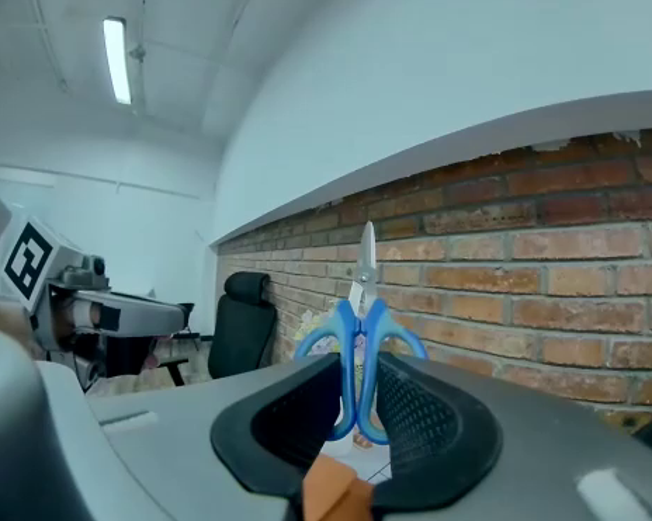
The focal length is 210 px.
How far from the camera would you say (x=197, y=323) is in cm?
283.5

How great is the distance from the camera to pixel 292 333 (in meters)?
0.90

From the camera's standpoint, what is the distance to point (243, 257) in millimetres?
1692

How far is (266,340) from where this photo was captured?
1.00m

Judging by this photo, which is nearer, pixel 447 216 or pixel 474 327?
pixel 474 327

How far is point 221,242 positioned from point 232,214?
39.74 inches

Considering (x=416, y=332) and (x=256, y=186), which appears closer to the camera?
(x=416, y=332)

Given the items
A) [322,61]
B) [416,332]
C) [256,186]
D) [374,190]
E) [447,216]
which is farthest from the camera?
[256,186]

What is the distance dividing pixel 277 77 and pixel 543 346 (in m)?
1.82

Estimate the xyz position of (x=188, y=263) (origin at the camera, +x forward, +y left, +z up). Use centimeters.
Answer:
(282.2, 195.7, -5.3)

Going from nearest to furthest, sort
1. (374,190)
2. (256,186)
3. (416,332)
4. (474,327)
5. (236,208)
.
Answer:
(474,327) < (416,332) < (374,190) < (256,186) < (236,208)

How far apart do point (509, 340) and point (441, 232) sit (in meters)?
0.25

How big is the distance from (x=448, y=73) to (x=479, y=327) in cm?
47.1

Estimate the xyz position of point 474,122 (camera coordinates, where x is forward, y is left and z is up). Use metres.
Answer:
(0.224, -0.209, 0.202)

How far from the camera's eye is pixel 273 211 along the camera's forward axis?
85.2cm

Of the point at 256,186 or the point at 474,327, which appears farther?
the point at 256,186

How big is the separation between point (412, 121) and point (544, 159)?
0.25 m

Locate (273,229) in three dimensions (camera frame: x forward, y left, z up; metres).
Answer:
(1.192, 0.301, 0.173)

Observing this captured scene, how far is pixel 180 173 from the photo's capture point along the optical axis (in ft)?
8.95

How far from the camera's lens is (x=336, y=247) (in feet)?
2.28

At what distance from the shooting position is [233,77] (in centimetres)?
178.9

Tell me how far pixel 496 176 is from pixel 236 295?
1273 millimetres

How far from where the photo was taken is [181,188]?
275.2cm
